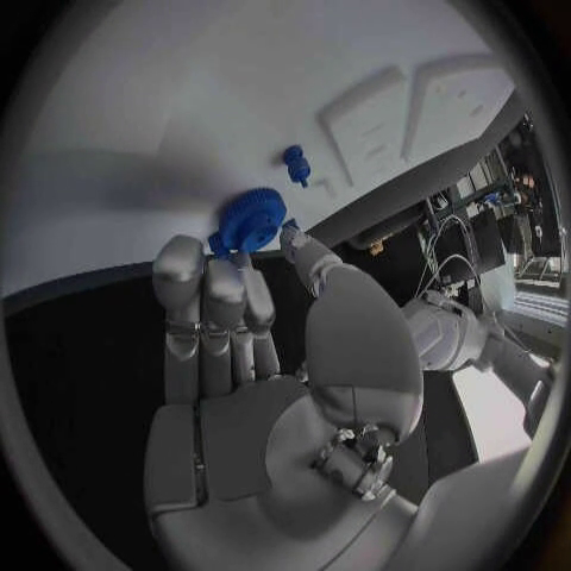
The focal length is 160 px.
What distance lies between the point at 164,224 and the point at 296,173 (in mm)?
95

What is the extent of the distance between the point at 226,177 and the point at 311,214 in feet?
0.47

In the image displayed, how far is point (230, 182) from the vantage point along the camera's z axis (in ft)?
0.31

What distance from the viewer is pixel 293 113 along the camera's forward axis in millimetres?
63

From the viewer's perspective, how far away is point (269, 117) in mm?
61

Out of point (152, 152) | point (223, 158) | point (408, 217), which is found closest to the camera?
point (152, 152)

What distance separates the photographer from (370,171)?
134mm

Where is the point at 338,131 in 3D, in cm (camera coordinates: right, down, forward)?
(3.4, -7.2, 7.3)

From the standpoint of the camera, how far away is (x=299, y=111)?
0.203ft

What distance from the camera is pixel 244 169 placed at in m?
0.09

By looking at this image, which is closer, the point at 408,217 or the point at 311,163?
the point at 311,163

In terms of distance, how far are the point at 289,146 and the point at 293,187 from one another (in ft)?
0.15

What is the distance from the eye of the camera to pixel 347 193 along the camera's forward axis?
179mm

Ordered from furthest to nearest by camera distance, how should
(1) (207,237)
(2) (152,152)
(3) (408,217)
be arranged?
(3) (408,217)
(1) (207,237)
(2) (152,152)

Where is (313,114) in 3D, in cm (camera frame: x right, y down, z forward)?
(1.8, -7.3, 6.6)

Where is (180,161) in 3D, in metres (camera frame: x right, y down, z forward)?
(-0.049, -0.049, 0.061)

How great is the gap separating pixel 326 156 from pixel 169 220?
121 mm

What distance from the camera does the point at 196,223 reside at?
0.376 feet

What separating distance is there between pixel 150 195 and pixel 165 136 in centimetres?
3.4

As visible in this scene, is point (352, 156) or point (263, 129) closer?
point (263, 129)

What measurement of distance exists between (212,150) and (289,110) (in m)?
0.04

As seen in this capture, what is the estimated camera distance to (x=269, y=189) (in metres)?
0.12
